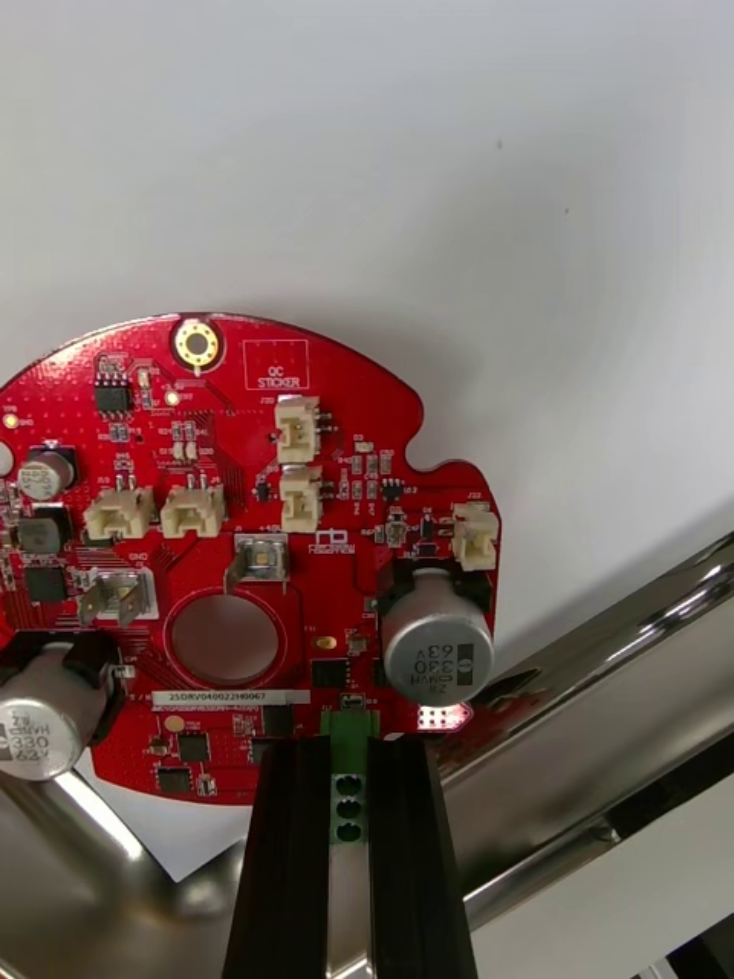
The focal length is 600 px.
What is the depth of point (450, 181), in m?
0.106
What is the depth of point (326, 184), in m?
0.102
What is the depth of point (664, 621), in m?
0.131
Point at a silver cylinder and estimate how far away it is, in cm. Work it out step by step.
Position in the image: (435, 644)
Opposite edges: (395, 605), (479, 689)
Size in pixels = √((479 - 395)² + (689 - 605)²) = 119 px
Physical size ≈ 1.9 cm
Depth = focal length × physical size / size in pixels = 600 × 1.9 / 119 = 9.6 cm
